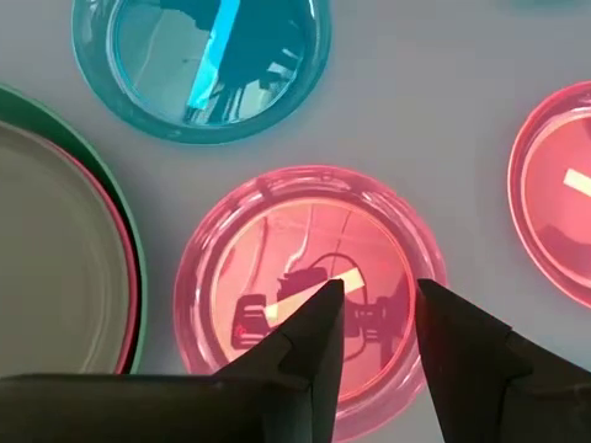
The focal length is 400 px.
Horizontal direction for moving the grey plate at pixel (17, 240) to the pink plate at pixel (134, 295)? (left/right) right
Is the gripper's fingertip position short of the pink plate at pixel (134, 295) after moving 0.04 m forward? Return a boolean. true
